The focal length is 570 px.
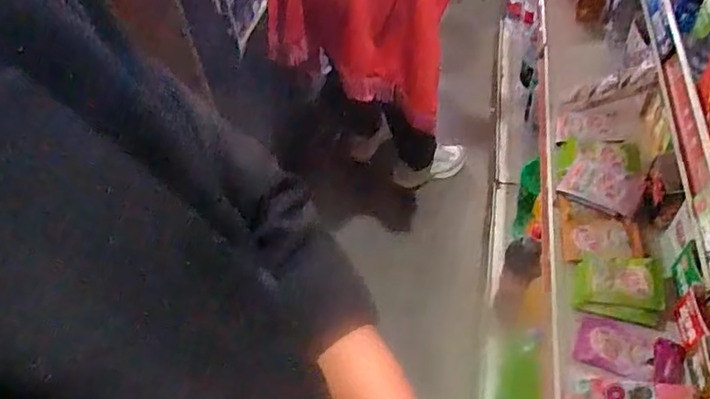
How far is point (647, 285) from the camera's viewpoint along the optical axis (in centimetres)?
82.0

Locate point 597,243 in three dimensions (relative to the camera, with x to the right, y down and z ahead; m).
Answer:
(0.377, 0.069, 0.884)

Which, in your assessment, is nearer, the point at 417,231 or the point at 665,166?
the point at 665,166

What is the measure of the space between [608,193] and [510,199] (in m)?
0.696

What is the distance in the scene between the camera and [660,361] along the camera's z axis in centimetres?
75.9

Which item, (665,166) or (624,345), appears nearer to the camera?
(624,345)

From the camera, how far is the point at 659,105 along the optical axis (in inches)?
40.98

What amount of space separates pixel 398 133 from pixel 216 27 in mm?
714

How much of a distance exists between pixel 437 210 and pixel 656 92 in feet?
2.816

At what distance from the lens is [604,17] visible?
1.314 meters

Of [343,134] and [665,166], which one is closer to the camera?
[665,166]

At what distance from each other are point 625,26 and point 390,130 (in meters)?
0.762

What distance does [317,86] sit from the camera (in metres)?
1.719

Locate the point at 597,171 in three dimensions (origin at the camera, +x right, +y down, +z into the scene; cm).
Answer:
(40.8, -4.7, 95.5)

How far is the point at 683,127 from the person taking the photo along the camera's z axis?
0.532m

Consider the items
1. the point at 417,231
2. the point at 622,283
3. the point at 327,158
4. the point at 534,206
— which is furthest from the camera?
the point at 327,158

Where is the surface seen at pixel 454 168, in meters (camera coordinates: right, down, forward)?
(0.317, -0.098, 1.820)

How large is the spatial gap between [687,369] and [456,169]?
44.01 inches

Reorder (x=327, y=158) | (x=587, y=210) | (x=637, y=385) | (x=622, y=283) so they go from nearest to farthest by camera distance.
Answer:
(x=637, y=385) → (x=622, y=283) → (x=587, y=210) → (x=327, y=158)

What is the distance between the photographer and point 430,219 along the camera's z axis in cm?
179.6

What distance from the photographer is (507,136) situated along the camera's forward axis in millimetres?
1714

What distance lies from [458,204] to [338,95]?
0.508 m

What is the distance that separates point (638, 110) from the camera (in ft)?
3.486
